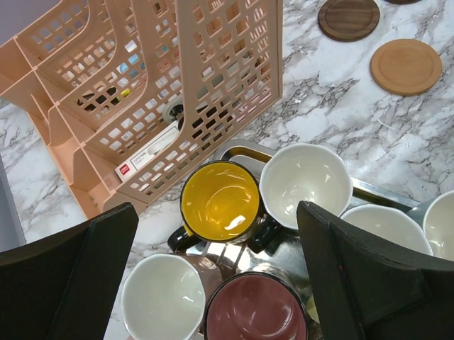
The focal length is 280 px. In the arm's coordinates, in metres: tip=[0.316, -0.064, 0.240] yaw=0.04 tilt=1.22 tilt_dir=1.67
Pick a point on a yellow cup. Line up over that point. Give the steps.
Yellow cup: at (220, 201)
Where the gripper would land: (247, 237)
Error right in the picture ≈ -0.044 m
Error up in the picture ≈ 0.058 m
Picture right, in the arm's axes = (cos(yaw), sin(yaw)) = (cos(0.04), sin(0.04)) = (0.999, 0.040)
Picture up, in the arm's axes = (-sin(yaw), cos(yaw)) = (-0.040, 0.999)
Move = error right · picture right + error up · picture up = -0.044 · (0.999, 0.040) + 0.058 · (-0.040, 0.999) = (-0.046, 0.056) m
New position = tip + move = (0.316, -0.064) + (-0.046, 0.056) = (0.270, -0.008) m
Distance to move = √((-0.046)² + 0.056²) = 0.072 m
Lined up already (within 0.02 m)? 0.072 ≥ 0.02, so no
